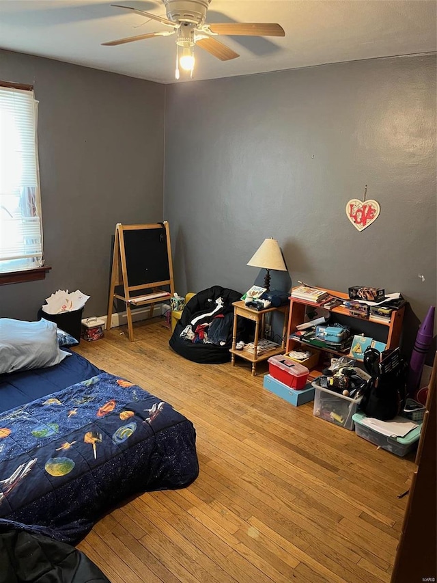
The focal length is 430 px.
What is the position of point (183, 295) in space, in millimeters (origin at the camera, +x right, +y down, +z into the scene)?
(-391, 46, 4801)

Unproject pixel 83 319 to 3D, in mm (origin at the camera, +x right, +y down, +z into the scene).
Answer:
(-1338, 278, 4285)

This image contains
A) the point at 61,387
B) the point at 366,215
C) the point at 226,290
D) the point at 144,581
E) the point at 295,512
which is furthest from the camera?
the point at 226,290

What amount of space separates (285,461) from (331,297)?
1.35m

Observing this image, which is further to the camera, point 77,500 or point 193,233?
point 193,233

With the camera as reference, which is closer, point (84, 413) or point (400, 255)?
point (84, 413)

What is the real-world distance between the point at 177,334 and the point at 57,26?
2524mm

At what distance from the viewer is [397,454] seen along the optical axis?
264 cm

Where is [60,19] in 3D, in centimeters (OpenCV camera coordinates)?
(-92, -158, 252)

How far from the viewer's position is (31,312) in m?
3.92

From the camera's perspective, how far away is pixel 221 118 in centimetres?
406

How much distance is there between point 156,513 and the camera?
2.14 m

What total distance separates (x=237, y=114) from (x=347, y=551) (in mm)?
3426

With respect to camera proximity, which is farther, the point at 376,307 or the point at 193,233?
the point at 193,233

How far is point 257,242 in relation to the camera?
13.0 ft

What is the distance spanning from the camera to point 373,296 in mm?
3113

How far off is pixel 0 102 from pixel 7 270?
4.45 ft

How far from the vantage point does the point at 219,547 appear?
1.96 metres

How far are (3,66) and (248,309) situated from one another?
2.72 m

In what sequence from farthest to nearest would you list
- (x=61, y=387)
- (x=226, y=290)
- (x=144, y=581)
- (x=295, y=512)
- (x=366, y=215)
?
(x=226, y=290) → (x=366, y=215) → (x=61, y=387) → (x=295, y=512) → (x=144, y=581)

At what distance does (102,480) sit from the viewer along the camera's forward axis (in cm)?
201

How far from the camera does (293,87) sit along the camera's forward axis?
11.4 feet

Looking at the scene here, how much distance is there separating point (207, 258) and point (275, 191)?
3.49 ft
